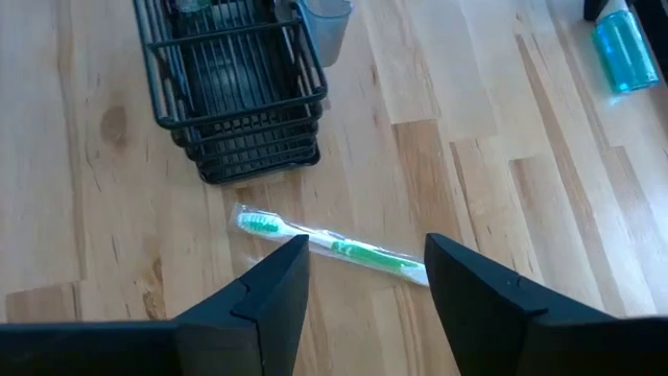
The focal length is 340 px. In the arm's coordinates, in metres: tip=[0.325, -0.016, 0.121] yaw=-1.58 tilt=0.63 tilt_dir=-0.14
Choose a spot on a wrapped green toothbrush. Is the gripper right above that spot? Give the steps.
Wrapped green toothbrush: at (332, 247)
Going straight down, the gripper lands at: (338, 264)
Error right in the picture ~ -0.005 m
Error up in the picture ~ 0.012 m
Picture right, in the arm's axes = (cos(yaw), sin(yaw)) = (cos(-1.58), sin(-1.58)) = (-0.009, -1.000)
Picture up, in the arm's axes = (-sin(yaw), cos(yaw)) = (1.000, -0.009)
Move = error right * picture right + error up * picture up = -0.005 * (-0.009, -1.000) + 0.012 * (1.000, -0.009) = (0.012, 0.005) m
New position = tip + move = (0.325, -0.016) + (0.012, 0.005) = (0.337, -0.011) m
Length of the move = sqrt(0.012**2 + 0.005**2) = 0.013 m
Lined up (within 0.02 m)? 0.013 < 0.02, so yes
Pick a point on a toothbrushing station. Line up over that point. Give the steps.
Toothbrushing station: at (230, 89)
Going straight down, the gripper lands at: (338, 264)
Error right in the picture ~ -0.081 m
Error up in the picture ~ 0.123 m
Picture right, in the arm's axes = (cos(yaw), sin(yaw)) = (cos(-1.58), sin(-1.58)) = (-0.009, -1.000)
Picture up, in the arm's axes = (-sin(yaw), cos(yaw)) = (1.000, -0.009)
Move = error right * picture right + error up * picture up = -0.081 * (-0.009, -1.000) + 0.123 * (1.000, -0.009) = (0.124, 0.080) m
New position = tip + move = (0.325, -0.016) + (0.124, 0.080) = (0.449, 0.064) m
Length of the move = sqrt(0.124**2 + 0.080**2) = 0.148 m
Lined up before the move (within 0.02 m)? 0.148 >= 0.02, so no
